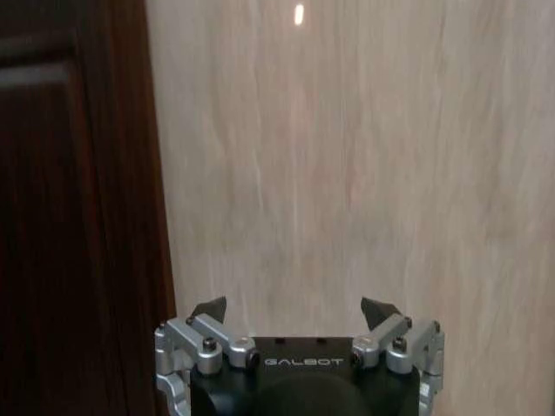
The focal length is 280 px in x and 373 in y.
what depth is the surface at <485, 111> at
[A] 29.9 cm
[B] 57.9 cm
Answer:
A
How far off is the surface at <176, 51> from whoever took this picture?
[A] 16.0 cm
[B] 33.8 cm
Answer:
B
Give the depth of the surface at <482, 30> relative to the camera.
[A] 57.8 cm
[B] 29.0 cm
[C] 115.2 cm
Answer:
B
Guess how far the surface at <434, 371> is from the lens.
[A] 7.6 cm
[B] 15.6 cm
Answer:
B
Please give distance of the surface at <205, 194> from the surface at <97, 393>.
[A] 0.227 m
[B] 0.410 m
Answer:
B
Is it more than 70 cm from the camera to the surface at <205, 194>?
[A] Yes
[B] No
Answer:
B
